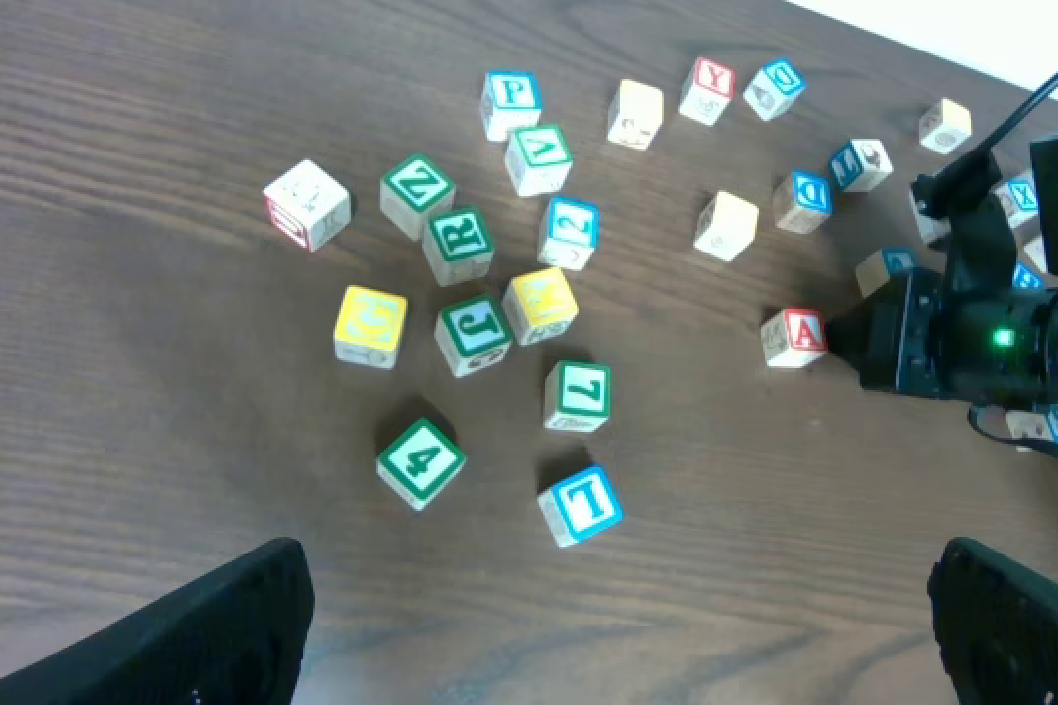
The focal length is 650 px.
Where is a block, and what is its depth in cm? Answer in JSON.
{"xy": [306, 199], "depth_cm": 33.4}
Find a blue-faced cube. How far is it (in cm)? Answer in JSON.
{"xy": [777, 84], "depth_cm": 49.3}
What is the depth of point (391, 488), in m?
0.327
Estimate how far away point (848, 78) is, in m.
0.574
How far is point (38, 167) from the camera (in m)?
0.326
